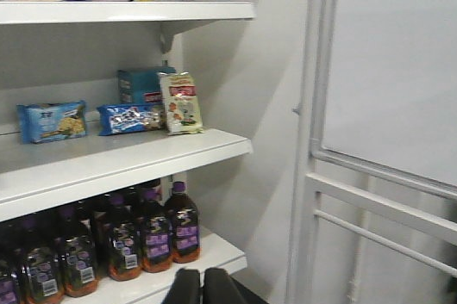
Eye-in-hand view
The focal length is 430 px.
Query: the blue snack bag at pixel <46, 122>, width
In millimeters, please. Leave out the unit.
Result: 88
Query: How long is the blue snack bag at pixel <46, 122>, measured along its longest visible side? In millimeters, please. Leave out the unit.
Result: 145
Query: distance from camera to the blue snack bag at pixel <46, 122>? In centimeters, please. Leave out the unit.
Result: 99.1
